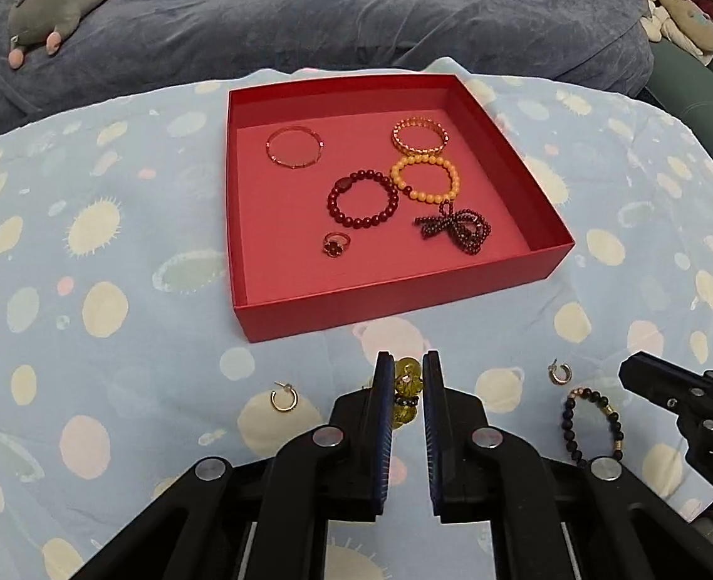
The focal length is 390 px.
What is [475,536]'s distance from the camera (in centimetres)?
19.6

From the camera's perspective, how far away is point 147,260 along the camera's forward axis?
28.2 centimetres

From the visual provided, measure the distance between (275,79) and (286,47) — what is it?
43.7 cm

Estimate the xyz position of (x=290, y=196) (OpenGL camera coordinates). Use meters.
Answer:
(-0.058, 0.079, -0.322)

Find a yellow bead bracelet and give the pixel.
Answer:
(406, 387)

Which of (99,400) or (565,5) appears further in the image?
(565,5)

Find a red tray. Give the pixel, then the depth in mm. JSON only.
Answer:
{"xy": [395, 286], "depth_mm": 234}

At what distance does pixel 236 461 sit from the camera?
21.6 centimetres

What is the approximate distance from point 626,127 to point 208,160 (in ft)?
1.899

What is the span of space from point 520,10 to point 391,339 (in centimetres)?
102.6

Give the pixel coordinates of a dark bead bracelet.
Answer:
[593, 421]

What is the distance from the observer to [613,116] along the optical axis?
0.455m

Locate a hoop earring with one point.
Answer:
(561, 372)

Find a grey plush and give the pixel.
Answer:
(63, 1)

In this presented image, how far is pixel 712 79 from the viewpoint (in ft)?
2.721

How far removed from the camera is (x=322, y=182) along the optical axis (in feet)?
1.090

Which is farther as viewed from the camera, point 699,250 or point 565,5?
point 565,5

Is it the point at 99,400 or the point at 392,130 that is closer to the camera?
the point at 99,400

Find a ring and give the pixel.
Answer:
(337, 244)

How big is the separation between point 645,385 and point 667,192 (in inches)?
15.39

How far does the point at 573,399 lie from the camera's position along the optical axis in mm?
242

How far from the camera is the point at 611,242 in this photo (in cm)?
32.1

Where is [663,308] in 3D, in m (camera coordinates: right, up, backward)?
(0.290, -0.024, -0.283)
